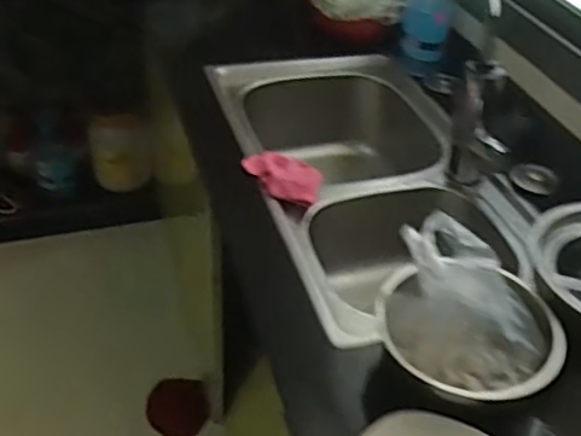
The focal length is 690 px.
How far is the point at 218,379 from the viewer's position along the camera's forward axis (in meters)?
1.50

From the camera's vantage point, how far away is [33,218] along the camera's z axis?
6.913 ft

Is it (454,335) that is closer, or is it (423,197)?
(454,335)

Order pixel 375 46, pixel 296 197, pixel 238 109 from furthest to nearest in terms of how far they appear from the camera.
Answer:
pixel 375 46 > pixel 238 109 > pixel 296 197

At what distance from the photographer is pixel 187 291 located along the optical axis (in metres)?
2.33

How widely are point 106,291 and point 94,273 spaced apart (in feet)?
0.23

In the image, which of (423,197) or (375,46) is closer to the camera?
(423,197)

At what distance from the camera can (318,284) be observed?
94.8cm

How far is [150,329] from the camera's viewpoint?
7.748 ft

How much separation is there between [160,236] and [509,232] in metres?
1.44

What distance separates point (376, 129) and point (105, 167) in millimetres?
1011

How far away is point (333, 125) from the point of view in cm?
139.7

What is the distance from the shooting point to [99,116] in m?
2.05

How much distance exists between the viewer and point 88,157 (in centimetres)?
209.2

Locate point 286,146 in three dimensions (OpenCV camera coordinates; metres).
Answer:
(-0.006, -0.140, 1.366)

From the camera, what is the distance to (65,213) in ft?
7.04

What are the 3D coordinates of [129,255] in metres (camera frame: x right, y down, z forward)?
(-0.505, 0.117, 2.280)

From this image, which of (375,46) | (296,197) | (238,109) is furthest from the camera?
(375,46)

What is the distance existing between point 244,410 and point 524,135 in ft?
2.66

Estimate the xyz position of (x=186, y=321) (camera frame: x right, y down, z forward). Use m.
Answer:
(-0.337, 0.341, 2.353)

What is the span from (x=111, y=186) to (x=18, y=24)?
1.714ft

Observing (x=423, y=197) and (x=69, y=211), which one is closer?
(x=423, y=197)

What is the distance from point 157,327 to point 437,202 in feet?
4.77
